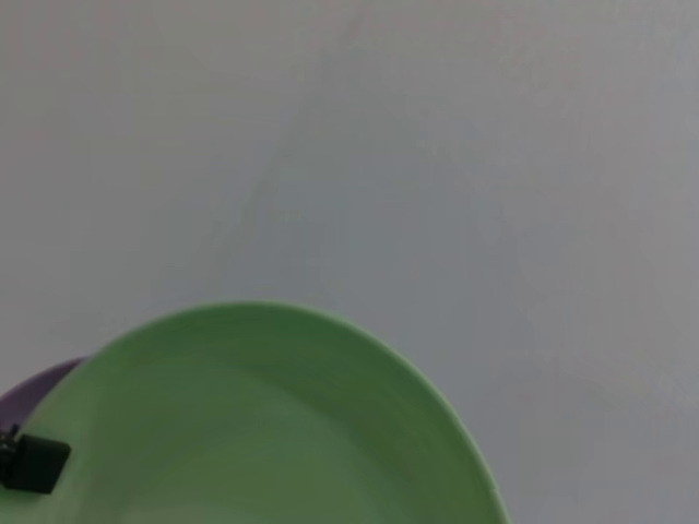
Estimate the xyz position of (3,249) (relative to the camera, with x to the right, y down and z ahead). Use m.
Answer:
(-0.317, -0.013, 0.600)

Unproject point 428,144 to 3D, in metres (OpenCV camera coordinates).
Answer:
(0.064, -0.106, 0.587)

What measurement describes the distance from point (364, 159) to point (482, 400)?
0.234 metres

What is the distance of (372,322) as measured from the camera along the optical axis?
53.9cm

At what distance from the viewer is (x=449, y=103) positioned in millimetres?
597

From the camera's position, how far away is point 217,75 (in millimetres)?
643

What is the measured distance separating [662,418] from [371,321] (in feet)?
0.733

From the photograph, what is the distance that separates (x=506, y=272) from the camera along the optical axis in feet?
1.749

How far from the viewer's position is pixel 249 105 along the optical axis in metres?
0.629

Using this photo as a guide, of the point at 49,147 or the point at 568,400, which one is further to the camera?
the point at 49,147

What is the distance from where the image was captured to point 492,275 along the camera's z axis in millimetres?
534

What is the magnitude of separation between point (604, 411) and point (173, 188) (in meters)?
0.408

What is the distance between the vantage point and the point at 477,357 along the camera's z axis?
514 mm

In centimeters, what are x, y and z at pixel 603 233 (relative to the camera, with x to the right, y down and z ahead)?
(19.6, -2.4, 52.8)

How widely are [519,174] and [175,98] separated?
331 millimetres

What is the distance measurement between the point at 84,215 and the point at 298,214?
196 millimetres

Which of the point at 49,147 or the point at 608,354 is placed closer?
the point at 608,354

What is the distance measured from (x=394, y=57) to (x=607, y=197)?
23.4cm

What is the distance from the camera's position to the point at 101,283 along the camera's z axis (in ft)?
1.907

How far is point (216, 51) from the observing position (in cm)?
65.2
